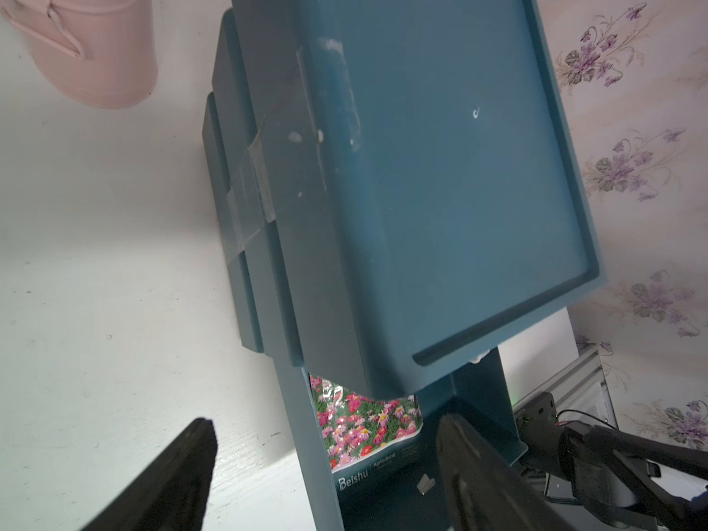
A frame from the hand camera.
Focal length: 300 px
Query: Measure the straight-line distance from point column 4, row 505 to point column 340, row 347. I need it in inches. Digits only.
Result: 10.9
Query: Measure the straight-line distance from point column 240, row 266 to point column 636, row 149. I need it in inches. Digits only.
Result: 29.3
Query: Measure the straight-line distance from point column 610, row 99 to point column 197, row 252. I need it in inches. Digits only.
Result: 30.8
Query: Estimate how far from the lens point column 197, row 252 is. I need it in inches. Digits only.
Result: 10.7
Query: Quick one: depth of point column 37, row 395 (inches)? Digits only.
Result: 7.9
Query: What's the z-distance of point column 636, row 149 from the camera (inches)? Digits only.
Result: 23.5
